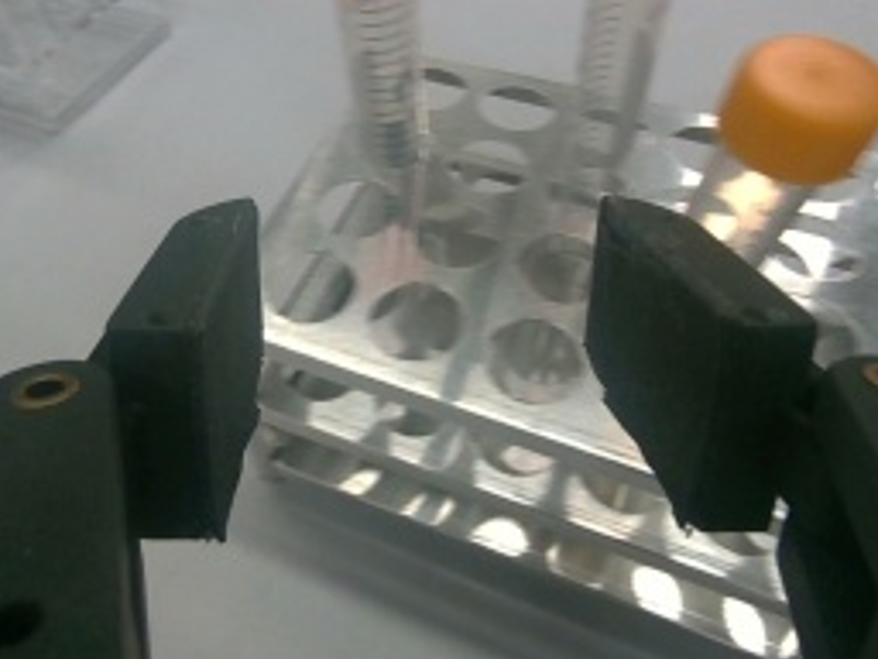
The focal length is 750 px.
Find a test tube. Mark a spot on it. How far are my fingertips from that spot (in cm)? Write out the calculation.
Where the fingertips would meet: pixel (431, 307), depth ≈ 11.2 cm
Test tube: pixel (804, 108), depth ≈ 9.8 cm
Ahead = object depth - fingertip depth = 9.8 - 11.2 = -1.4 cm
Right of the fingertips ≈ 4.8 cm
Down from the fingertips ≈ -2.7 cm
Distance = √(ahead² + right² + down²) = √((-1.4)² + 4.8² + (-2.7)²) = 5.7 cm
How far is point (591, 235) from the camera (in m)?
0.158
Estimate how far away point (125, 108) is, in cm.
31.5
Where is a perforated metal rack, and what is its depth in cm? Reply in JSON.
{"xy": [437, 413], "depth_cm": 13.8}
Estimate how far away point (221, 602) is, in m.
0.184
